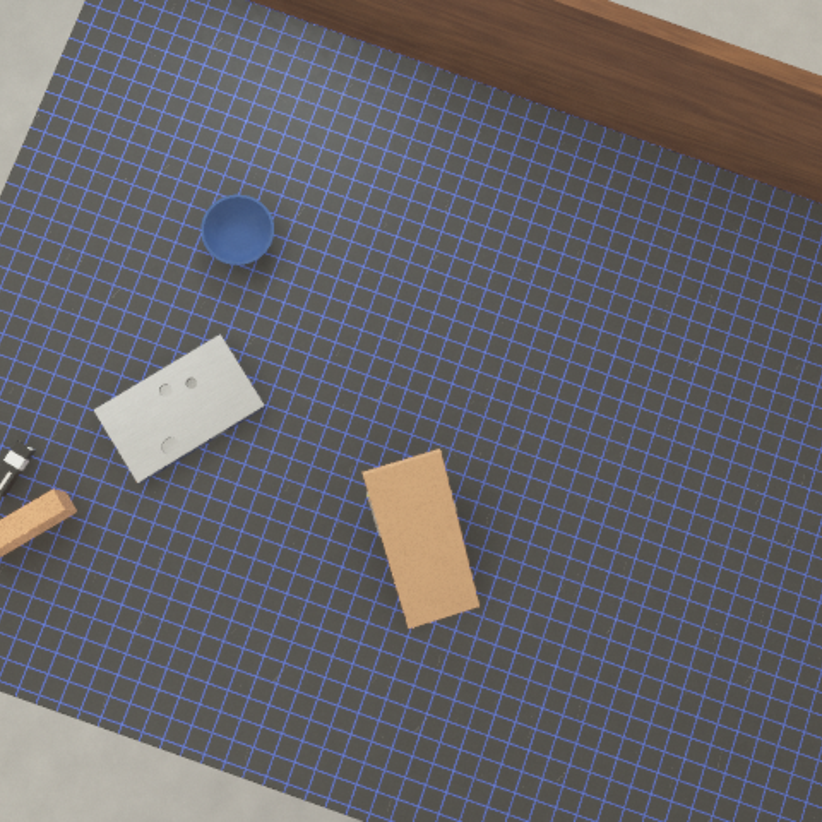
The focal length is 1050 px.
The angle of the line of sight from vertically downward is 8 degrees.
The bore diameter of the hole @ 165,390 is 0.014 metres.
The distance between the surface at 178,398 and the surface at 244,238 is 0.192 metres.
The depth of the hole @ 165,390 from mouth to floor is 0.004 metres.
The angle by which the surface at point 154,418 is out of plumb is 90 degrees.
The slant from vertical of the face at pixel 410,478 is 55 degrees.
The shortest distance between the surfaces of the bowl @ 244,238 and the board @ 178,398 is 0.076 metres.
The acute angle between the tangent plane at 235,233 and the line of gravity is 90 degrees.
